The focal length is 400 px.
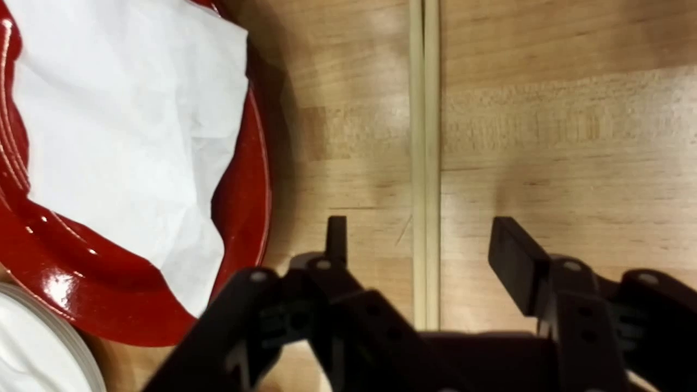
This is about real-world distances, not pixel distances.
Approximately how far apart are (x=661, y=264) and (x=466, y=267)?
0.246ft

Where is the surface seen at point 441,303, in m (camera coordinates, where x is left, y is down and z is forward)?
(-0.046, 0.053, 0.199)

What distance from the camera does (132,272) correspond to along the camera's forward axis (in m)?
0.260

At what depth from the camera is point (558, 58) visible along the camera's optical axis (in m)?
0.150

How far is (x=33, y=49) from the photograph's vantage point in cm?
22.4

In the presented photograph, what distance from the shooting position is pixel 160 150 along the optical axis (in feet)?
0.713

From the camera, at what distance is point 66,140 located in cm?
24.2

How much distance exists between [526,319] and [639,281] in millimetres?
81

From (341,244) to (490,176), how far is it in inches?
2.99

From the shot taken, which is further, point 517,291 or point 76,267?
point 76,267

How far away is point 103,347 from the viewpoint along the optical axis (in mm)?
313

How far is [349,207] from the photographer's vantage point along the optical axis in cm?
20.0

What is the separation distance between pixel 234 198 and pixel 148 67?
0.259 feet

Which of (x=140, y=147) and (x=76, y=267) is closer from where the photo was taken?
(x=140, y=147)

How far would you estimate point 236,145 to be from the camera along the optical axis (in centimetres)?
18.7

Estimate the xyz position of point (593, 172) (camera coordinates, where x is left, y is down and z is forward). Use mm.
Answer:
(-97, -9, 158)

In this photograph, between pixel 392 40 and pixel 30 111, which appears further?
pixel 30 111

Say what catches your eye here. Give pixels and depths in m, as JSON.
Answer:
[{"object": "red plate", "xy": [245, 218], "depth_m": 0.200}, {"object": "wrinkled white napkin", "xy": [131, 120], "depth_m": 0.219}, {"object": "desk", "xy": [577, 163], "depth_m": 0.159}]
